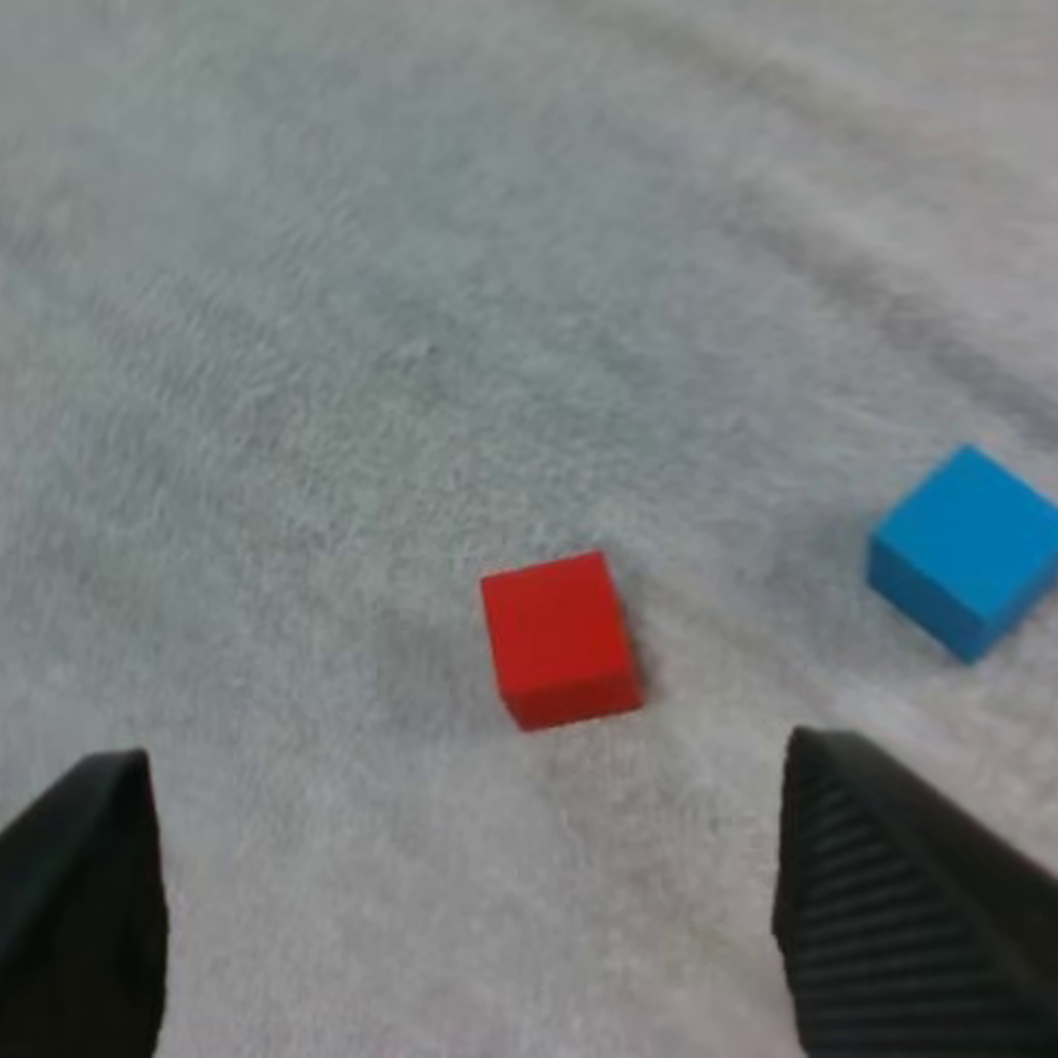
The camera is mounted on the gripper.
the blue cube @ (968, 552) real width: 4.4 centimeters
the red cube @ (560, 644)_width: 3.8 centimeters
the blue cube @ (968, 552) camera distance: 36.5 centimeters
